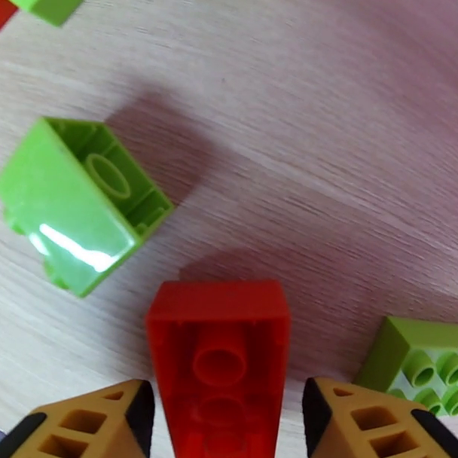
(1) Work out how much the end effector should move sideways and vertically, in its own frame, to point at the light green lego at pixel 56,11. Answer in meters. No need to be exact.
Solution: left 0.05 / up 0.11
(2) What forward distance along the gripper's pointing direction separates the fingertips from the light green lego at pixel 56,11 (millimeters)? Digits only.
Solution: 24
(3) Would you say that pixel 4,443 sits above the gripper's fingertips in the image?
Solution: No
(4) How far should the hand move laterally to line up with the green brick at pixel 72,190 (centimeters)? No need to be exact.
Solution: left 3
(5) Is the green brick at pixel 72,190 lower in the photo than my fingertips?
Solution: No
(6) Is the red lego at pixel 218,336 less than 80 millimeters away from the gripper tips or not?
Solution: Yes
